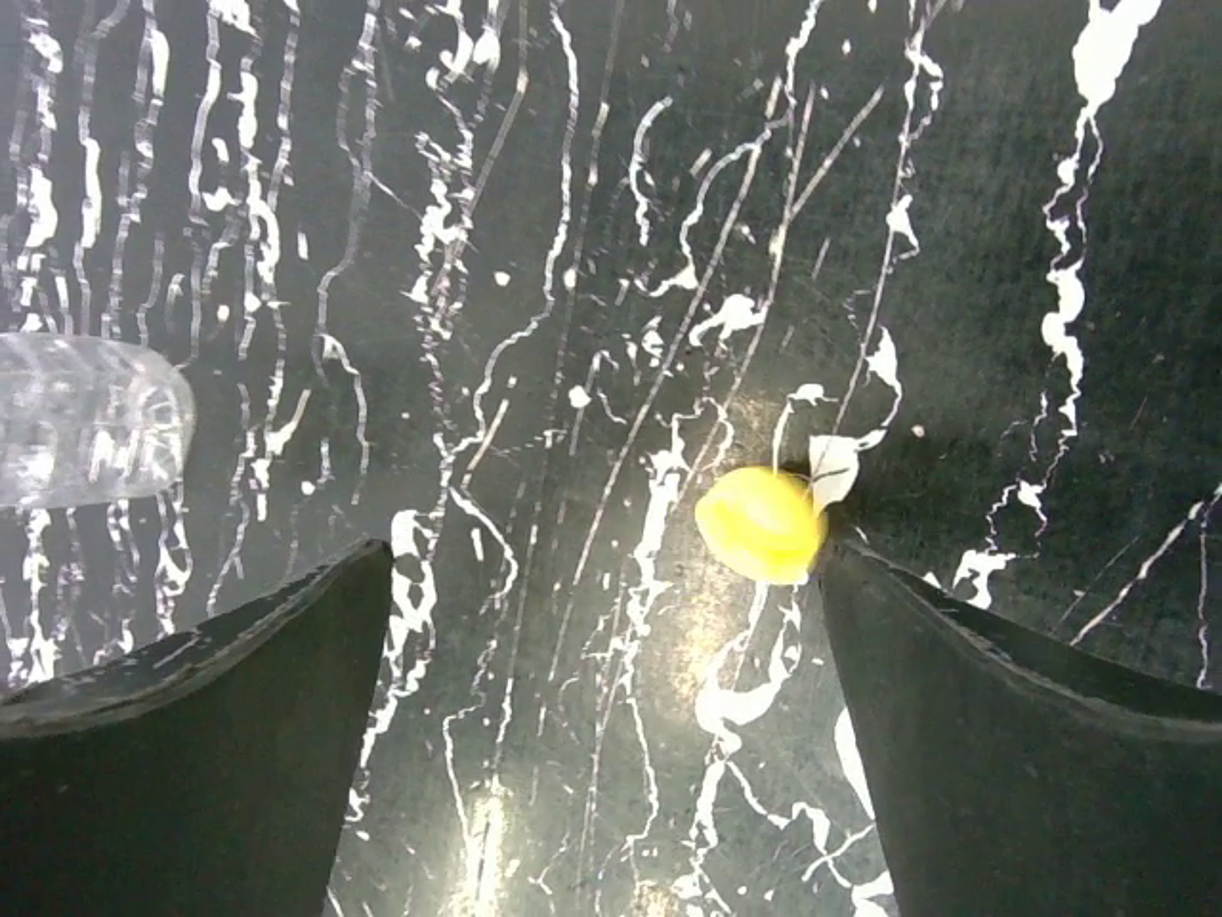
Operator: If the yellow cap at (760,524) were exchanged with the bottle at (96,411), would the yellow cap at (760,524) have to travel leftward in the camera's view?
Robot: yes
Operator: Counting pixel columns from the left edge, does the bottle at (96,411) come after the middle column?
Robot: no
